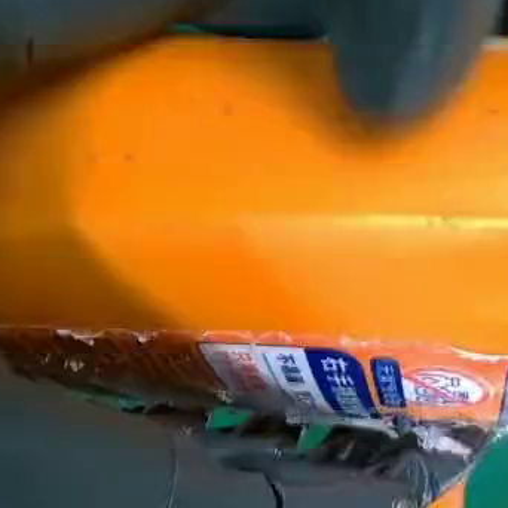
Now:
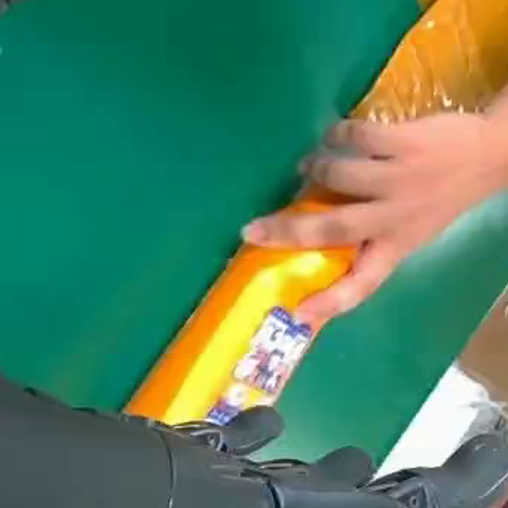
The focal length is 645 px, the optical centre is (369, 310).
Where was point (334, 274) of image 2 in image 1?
hidden
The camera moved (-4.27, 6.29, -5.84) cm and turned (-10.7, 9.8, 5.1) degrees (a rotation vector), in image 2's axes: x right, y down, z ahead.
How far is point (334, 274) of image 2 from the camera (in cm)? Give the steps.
Match in image 1: hidden, so can't triangulate
Depth by eye: about 43.1 cm
